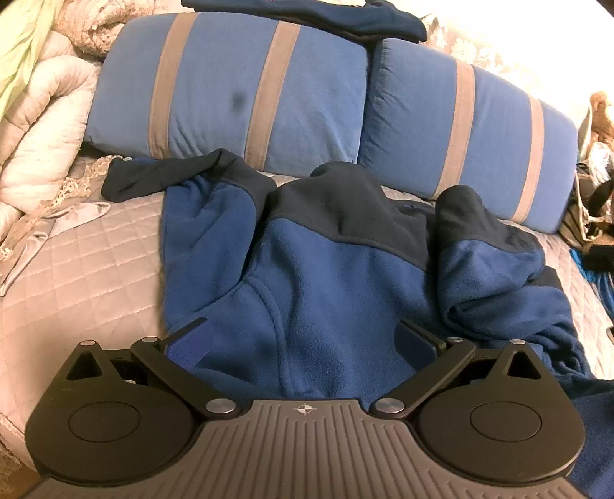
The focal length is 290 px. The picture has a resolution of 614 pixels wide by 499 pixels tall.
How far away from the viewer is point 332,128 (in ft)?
1.573

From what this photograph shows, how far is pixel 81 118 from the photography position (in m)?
0.374

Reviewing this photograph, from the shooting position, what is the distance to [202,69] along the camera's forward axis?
415mm

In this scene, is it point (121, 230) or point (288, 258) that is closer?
point (288, 258)

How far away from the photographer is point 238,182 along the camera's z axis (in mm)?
340

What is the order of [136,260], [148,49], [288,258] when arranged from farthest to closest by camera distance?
1. [148,49]
2. [136,260]
3. [288,258]

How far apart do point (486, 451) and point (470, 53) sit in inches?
30.42

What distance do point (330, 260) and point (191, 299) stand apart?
0.132m

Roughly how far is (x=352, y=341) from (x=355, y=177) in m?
0.195

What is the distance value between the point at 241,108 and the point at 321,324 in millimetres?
408

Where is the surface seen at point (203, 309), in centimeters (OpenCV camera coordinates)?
(-8.1, 4.3, 22.3)

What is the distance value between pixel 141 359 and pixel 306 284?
171 millimetres

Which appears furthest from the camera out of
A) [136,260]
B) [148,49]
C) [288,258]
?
[148,49]

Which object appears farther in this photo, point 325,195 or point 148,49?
point 148,49

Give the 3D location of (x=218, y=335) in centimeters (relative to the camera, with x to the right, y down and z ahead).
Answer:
(-6.3, 6.0, 20.6)

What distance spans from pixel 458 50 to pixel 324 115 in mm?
406

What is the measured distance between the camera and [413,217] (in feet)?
1.112

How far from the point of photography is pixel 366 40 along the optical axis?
1.459 ft

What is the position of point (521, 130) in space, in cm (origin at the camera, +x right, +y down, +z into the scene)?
(47.1, -27.0, 43.9)

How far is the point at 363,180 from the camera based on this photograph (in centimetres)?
33.3

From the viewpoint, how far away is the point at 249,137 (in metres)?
0.481

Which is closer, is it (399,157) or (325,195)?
(325,195)

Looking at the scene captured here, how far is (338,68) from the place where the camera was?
45.1 centimetres
